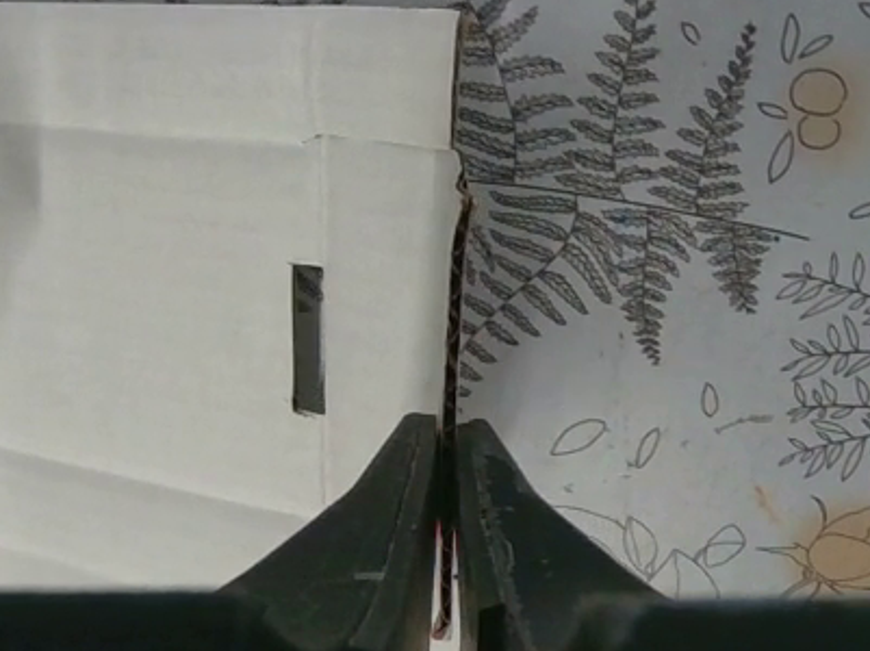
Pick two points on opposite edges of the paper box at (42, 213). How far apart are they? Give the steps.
Actual size ~ 12.5 cm
Opposite edges: (37, 554), (46, 5)
Apparent size = sqrt((46 - 37)**2 + (554 - 5)**2) = 549 px
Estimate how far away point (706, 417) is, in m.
0.176
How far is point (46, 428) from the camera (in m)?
0.213
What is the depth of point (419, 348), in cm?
18.1
